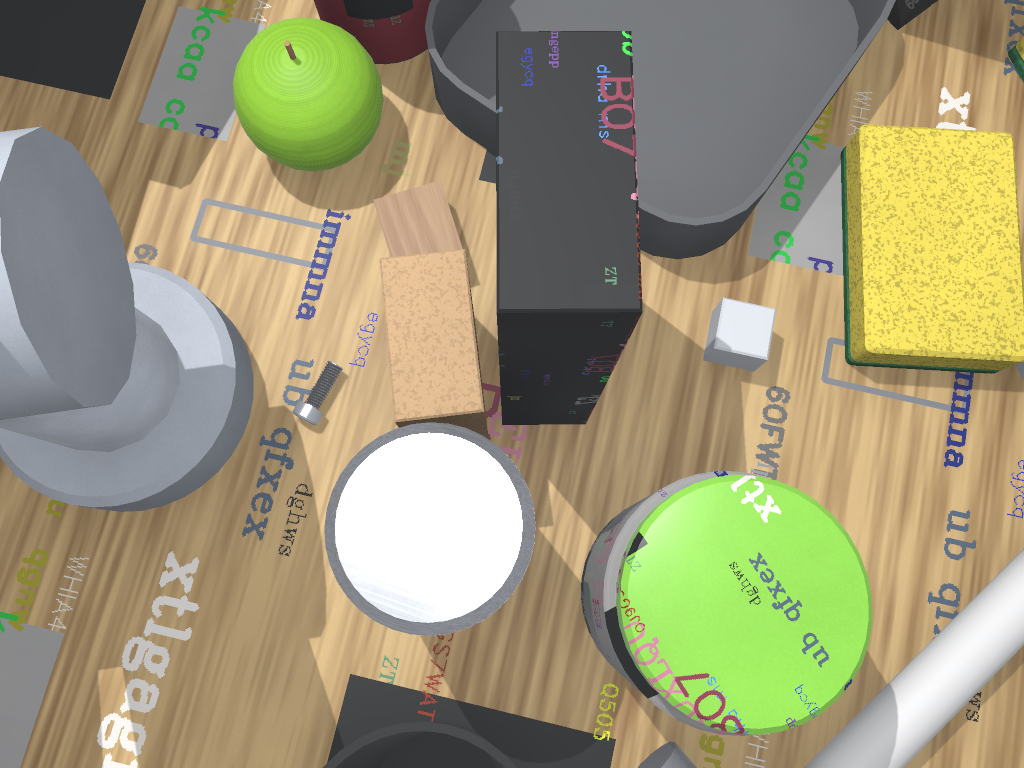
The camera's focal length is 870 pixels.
Q: Say the depth of the bolt at (317, 395). Use inches.
A: roughly 15.5 inches
Q: From the camera, how far is the box at (564, 220), in inches?
A: roughly 9.2 inches
Q: how far apart the sponge at (931, 250) and the bolt at (317, 395)
Use inches.
A: roughly 11.1 inches
Q: Along the camera's viewing axis, how much farther is the sponge at (931, 250) than the point at (15, 340), in inches?
A: roughly 6.6 inches
Q: What's the depth to the point at (771, 746), in inches?
A: roughly 14.6 inches
